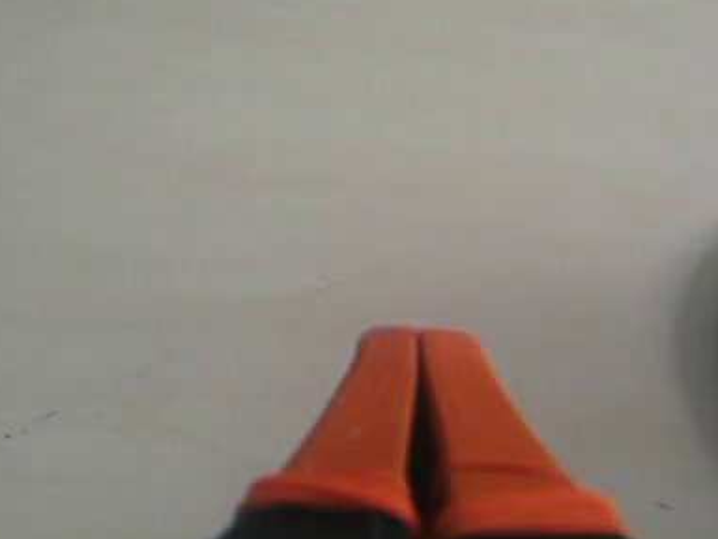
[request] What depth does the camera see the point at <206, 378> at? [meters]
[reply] 0.344
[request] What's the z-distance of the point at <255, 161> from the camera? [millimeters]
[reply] 443
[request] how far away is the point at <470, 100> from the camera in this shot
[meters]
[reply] 0.496
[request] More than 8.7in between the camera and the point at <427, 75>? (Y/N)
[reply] Y
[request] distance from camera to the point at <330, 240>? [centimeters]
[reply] 40.3
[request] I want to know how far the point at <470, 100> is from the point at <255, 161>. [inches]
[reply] 5.1
